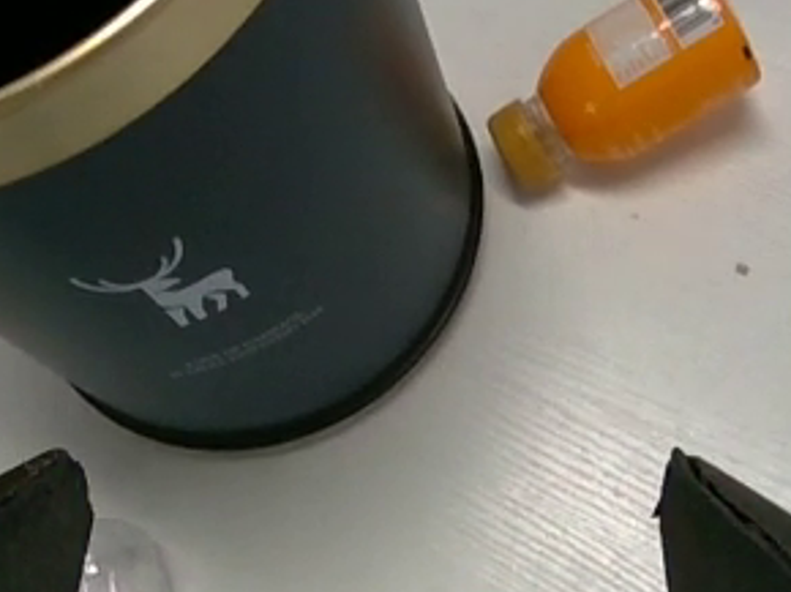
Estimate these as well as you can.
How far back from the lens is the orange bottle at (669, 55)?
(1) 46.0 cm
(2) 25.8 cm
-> (1)
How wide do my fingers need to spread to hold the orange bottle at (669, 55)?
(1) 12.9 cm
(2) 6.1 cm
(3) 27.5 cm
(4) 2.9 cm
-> (2)
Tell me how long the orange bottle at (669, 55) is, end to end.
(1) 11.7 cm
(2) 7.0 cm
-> (1)
